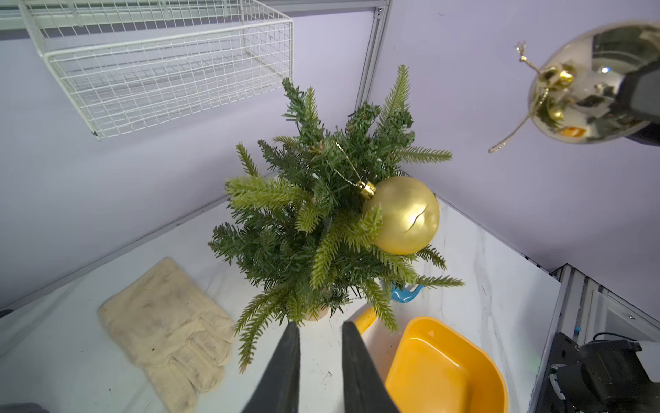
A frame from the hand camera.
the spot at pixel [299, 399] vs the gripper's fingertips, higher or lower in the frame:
lower
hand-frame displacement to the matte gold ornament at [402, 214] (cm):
5 right, 1 up, 8 forward
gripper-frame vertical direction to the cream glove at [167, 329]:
down
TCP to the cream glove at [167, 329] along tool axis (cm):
21
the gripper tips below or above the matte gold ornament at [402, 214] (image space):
below
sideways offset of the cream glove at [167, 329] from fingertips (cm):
27 left
